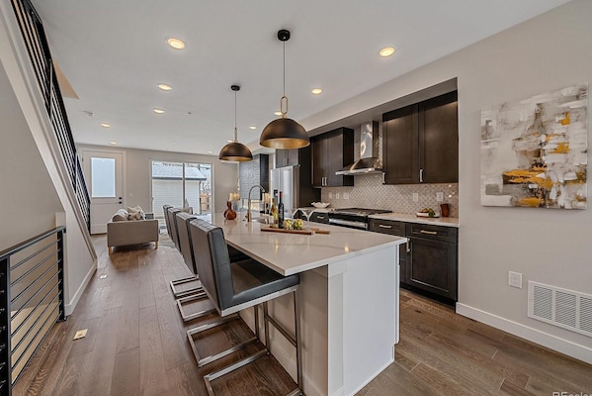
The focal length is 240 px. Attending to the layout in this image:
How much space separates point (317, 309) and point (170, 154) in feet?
26.8

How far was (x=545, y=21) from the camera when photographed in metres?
1.79

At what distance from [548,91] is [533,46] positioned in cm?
41

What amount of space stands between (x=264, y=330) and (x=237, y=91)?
9.48 feet

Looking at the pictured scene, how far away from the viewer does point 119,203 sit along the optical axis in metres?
7.29

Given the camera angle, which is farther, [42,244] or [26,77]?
[42,244]

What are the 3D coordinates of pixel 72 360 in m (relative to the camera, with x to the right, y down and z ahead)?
(-1.62, 1.18, 1.80)

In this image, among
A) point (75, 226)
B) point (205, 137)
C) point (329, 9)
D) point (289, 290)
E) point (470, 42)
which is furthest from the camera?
point (205, 137)

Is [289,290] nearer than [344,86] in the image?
Yes

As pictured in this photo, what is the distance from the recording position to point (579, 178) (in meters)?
1.65

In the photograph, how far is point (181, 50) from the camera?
235 centimetres

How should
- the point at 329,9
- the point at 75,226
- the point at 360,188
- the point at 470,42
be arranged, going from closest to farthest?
the point at 329,9, the point at 470,42, the point at 75,226, the point at 360,188

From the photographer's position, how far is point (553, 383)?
1.51 meters

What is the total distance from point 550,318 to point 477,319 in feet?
1.71

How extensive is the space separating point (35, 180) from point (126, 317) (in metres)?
1.48

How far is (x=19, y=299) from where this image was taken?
272cm

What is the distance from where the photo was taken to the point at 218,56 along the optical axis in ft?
8.02

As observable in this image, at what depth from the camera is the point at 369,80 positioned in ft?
9.61

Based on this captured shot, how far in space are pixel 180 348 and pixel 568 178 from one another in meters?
3.18

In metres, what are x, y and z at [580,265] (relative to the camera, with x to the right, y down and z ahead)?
(2.07, 0.49, 1.70)

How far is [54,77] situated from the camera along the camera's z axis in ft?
8.03

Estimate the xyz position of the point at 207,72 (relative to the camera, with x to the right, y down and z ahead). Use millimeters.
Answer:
(-1028, -1457, 2768)

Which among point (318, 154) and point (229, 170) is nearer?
point (318, 154)
